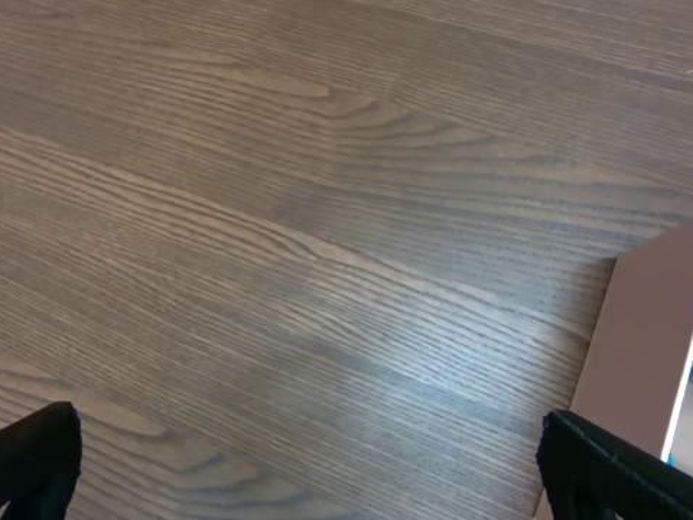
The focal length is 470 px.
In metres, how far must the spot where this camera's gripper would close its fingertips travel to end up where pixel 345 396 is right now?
0.226

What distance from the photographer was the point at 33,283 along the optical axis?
0.337m

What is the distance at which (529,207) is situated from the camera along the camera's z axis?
34.8 centimetres

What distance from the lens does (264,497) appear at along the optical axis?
0.297 meters

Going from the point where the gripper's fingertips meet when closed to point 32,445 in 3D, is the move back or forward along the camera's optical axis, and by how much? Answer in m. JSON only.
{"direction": "back", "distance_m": 0.020}

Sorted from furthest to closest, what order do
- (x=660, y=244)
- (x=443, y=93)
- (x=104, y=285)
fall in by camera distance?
(x=443, y=93), (x=104, y=285), (x=660, y=244)

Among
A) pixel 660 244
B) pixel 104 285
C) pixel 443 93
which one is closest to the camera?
pixel 660 244

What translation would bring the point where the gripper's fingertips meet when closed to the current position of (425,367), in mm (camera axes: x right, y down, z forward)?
(59, 38, 223)

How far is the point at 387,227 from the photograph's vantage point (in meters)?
0.345

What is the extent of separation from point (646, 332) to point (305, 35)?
1.080 ft

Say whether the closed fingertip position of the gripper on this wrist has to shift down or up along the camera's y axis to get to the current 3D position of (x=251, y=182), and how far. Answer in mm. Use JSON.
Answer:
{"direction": "up", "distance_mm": 93}

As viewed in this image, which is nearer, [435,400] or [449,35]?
[435,400]

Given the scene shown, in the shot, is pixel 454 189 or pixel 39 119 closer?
pixel 454 189

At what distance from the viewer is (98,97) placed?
0.381 meters

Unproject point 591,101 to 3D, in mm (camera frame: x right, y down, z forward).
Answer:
(187, -122, 372)

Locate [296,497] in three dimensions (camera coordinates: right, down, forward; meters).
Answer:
(-0.032, 0.152, 0.297)

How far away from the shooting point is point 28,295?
335 millimetres

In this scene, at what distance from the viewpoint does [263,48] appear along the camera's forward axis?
391 mm

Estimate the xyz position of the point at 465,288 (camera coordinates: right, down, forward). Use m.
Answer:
(0.082, 0.020, 0.333)

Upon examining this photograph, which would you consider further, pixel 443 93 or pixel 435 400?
pixel 443 93

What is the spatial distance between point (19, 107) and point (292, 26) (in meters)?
0.243

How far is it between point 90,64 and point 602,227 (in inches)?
17.00

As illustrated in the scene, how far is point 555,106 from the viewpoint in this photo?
37.1cm

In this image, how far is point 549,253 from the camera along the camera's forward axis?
1.111ft

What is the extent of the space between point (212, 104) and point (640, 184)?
0.331 metres

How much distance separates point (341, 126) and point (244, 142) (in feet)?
0.253

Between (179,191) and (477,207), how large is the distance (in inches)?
8.84
